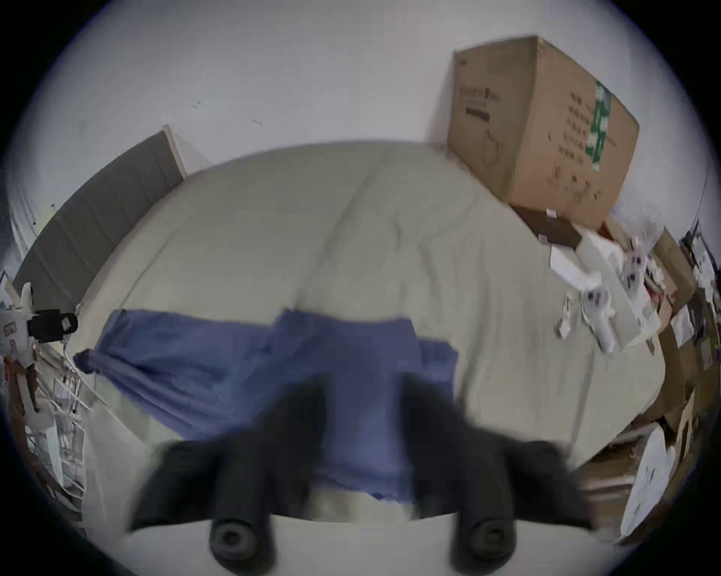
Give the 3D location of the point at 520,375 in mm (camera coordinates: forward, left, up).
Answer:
(208, -204, -111)

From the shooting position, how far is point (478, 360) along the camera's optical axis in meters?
0.23

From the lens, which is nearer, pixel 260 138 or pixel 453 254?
pixel 453 254

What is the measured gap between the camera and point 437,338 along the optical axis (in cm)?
24.9

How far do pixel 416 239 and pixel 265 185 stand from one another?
0.48m

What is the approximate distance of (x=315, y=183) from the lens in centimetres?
52.8

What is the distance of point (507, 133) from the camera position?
1.260 feet

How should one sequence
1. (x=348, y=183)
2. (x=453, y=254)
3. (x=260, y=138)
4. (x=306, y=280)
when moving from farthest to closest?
(x=260, y=138) > (x=348, y=183) > (x=453, y=254) > (x=306, y=280)

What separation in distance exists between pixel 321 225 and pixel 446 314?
0.28 m

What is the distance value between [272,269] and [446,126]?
3.380ft

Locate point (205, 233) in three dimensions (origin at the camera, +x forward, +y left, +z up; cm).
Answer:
(42.1, 37.7, 13.4)

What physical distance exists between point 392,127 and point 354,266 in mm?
878

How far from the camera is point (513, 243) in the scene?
0.36 m

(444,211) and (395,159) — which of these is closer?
(444,211)

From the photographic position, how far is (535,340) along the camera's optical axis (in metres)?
0.23

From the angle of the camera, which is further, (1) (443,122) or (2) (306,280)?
(1) (443,122)

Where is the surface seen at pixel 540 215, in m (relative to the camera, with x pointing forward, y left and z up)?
(0.453, -0.523, 0.214)

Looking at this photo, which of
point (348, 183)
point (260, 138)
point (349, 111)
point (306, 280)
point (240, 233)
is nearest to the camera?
point (306, 280)

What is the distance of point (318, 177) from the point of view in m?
0.55

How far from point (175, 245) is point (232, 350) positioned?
42.9cm

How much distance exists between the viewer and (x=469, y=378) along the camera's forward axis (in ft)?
0.70

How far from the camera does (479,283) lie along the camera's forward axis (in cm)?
30.1

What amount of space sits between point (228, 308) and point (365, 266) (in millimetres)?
223
